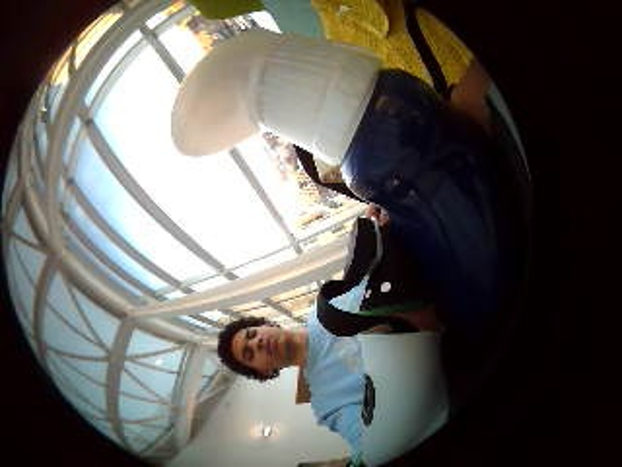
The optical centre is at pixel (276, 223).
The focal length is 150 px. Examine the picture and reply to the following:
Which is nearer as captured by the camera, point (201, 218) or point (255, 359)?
point (255, 359)

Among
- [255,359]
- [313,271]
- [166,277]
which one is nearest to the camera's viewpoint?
[255,359]

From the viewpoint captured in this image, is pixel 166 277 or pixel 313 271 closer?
pixel 313 271

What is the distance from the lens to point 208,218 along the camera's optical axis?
1.742 m

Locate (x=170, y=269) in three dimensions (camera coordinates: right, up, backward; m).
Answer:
(-1.821, -0.801, -2.184)

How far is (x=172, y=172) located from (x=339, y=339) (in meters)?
1.845

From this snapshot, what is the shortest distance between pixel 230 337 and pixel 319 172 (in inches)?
33.45

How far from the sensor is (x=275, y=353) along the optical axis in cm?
37.4

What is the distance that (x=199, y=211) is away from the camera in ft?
5.456

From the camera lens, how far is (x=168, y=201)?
1.521 metres

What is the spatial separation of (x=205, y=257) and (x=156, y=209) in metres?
0.920

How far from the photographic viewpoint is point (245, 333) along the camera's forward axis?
446 mm

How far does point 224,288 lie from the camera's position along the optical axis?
6.302ft

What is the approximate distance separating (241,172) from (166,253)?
1.774 m

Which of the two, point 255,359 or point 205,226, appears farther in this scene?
point 205,226

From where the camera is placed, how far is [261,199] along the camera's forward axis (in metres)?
1.619

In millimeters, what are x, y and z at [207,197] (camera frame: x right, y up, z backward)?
(-771, 289, -1583)

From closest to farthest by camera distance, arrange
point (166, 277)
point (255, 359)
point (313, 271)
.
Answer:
point (255, 359) → point (313, 271) → point (166, 277)

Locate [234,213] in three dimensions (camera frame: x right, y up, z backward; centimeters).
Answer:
(-49.1, 12.0, -174.2)

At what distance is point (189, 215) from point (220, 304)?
4.259 ft

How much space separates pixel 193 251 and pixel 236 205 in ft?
2.951

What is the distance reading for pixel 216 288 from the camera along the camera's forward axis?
6.518 ft

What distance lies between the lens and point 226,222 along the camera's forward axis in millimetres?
1809
